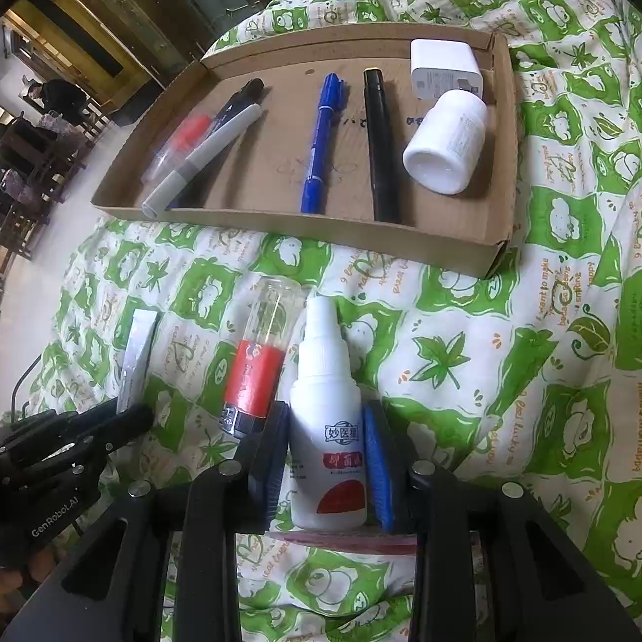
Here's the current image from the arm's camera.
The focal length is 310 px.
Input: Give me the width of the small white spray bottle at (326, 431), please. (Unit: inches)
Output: 1.0 in
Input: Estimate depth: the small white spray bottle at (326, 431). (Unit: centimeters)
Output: 10.4 cm
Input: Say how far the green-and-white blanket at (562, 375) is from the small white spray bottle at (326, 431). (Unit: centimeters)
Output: 9.5 cm
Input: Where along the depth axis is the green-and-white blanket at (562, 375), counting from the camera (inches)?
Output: 3.6 in
